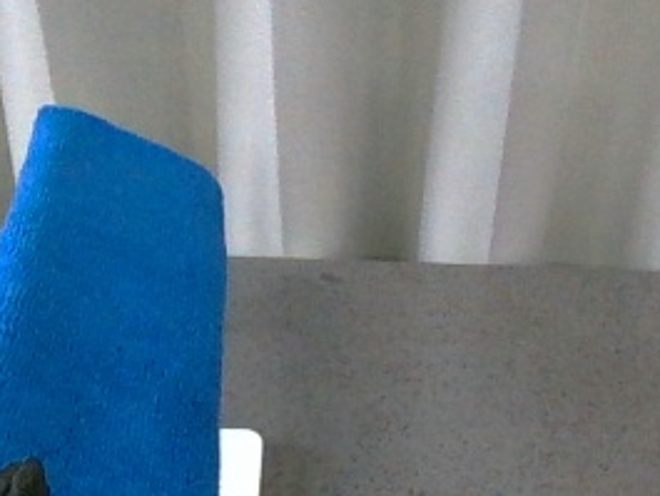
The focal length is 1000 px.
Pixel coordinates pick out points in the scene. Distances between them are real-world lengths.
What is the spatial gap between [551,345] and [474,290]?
0.077 m

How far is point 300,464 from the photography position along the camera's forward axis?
20.07 inches

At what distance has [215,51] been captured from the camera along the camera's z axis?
25.18 inches

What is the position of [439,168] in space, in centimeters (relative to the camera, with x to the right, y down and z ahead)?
(7.4, -5.3, 67.0)

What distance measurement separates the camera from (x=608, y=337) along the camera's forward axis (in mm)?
627

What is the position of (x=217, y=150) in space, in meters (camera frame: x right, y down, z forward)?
(-0.075, -0.065, 0.676)

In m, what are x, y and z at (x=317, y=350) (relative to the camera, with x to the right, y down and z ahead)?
(-0.007, 0.062, 0.604)

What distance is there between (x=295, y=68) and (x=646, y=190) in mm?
262

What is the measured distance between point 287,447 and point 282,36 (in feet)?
0.812

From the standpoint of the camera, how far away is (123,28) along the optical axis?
0.637 metres

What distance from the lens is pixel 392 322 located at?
0.636 meters

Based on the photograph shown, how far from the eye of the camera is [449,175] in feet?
2.192

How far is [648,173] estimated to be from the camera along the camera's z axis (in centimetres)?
68.5

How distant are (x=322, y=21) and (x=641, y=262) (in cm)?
29.3

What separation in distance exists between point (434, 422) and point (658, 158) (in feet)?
0.868

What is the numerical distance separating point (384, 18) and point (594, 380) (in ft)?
0.844

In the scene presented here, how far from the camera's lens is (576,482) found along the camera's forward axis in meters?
0.504

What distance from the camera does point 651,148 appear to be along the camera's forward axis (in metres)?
0.676
